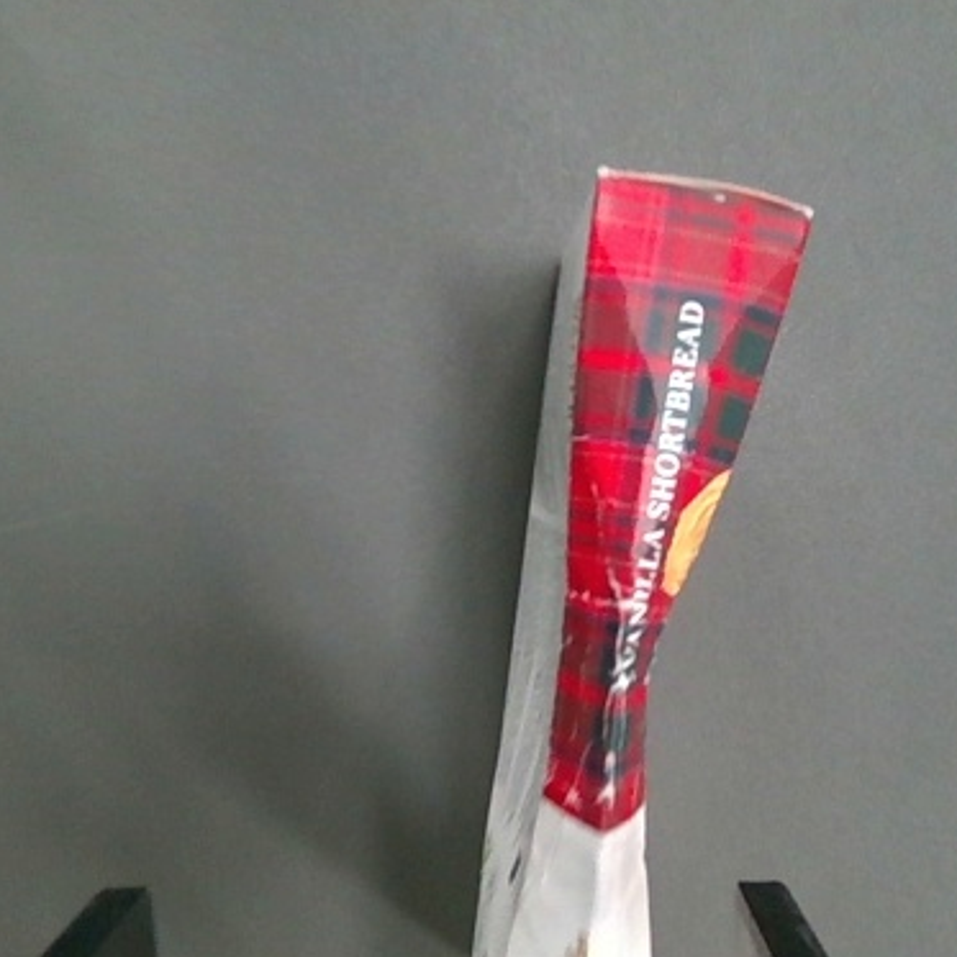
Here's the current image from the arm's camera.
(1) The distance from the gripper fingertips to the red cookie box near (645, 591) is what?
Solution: Distance from the fingertips to the red cookie box near (645, 591): 0.06m.
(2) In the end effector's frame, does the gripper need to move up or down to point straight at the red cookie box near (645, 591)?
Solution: Move the gripper up.
